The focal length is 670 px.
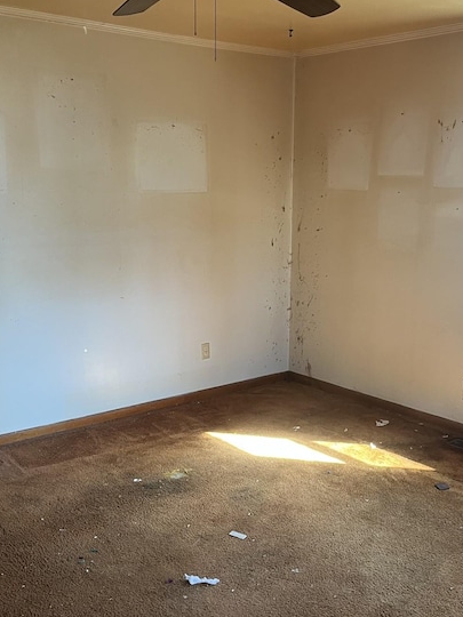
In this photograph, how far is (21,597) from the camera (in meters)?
2.48

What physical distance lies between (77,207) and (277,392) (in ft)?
6.35

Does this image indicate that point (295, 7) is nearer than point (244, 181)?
Yes

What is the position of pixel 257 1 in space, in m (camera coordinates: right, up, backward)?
(0.13, 1.49, -3.28)

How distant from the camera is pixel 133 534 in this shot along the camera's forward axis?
2.90 meters

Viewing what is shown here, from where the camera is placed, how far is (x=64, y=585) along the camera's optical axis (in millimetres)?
2545

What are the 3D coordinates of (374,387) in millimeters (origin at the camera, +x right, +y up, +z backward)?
(983, -547, -4546)

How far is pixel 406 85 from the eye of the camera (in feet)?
13.5

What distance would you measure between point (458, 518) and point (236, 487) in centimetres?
107

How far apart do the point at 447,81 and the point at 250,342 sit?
2.22 meters

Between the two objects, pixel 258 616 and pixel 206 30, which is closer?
pixel 258 616

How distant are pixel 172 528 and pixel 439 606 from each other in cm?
117

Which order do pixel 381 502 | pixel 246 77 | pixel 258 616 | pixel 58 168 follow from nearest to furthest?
pixel 258 616
pixel 381 502
pixel 58 168
pixel 246 77

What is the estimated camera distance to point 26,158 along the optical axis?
3782mm

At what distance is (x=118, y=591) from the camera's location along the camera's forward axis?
2.50m

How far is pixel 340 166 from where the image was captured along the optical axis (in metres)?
4.60

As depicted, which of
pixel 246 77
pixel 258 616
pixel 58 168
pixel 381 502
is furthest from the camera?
pixel 246 77

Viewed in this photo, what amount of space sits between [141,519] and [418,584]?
1244 mm

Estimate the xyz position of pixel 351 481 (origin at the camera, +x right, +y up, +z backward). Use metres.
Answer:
(0.62, -0.89, -3.40)

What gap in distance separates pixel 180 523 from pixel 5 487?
0.98 metres

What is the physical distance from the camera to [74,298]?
4061mm

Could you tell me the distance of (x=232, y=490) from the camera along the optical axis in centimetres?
330

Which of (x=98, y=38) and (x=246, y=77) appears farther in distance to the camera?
(x=246, y=77)
